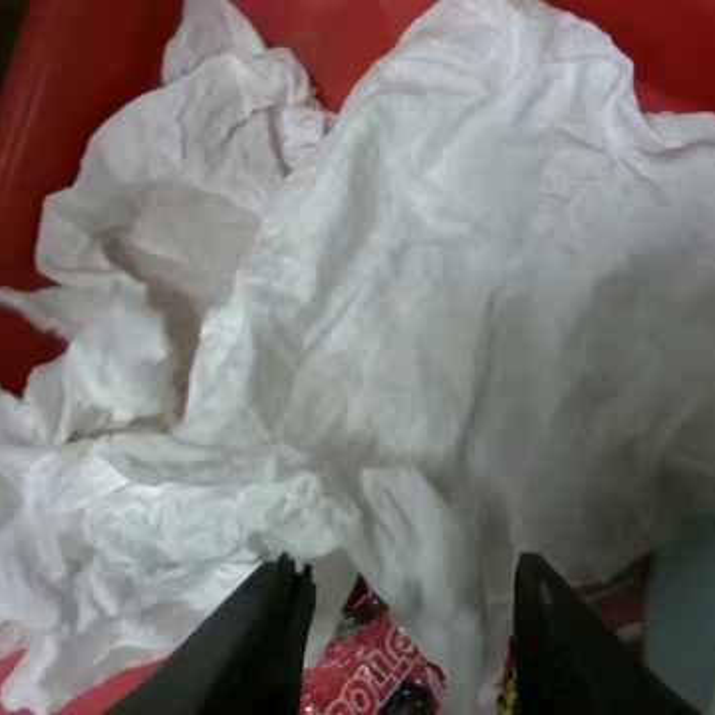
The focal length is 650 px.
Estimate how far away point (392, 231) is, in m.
0.098
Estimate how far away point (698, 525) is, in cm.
10.6
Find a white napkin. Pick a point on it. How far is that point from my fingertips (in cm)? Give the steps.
Where the fingertips would meet: pixel (405, 587), depth ≈ 9.5 cm
White napkin: pixel (563, 285), depth ≈ 10.0 cm
Forward = object depth - fingertip depth = 10.0 - 9.5 = 0.5 cm
Right of the fingertips ≈ 2.4 cm
Down from the fingertips ≈ -4.5 cm
Distance = sqrt(forward^2 + right^2 + down^2) = sqrt(0.5^2 + 2.4^2 + (-4.5)^2) = 5.1 cm
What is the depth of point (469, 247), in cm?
9.9
